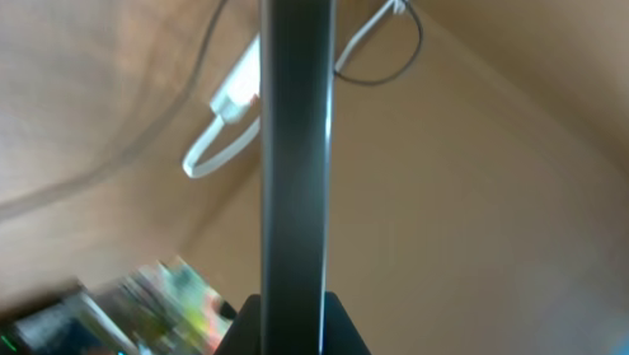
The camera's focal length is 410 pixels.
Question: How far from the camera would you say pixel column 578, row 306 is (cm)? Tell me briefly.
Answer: In camera coordinates, pixel column 578, row 306 has a depth of 87.6 cm.

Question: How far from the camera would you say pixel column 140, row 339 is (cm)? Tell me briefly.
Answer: In camera coordinates, pixel column 140, row 339 has a depth of 234.1 cm.

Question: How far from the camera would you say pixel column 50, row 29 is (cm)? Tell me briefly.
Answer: In camera coordinates, pixel column 50, row 29 has a depth of 25.0 cm.

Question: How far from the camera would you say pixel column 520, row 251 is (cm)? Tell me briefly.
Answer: In camera coordinates, pixel column 520, row 251 has a depth of 88.5 cm.

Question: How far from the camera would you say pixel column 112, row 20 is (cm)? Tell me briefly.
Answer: In camera coordinates, pixel column 112, row 20 has a depth of 28.6 cm.

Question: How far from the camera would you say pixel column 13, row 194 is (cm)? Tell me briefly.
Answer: In camera coordinates, pixel column 13, row 194 has a depth of 33.5 cm.

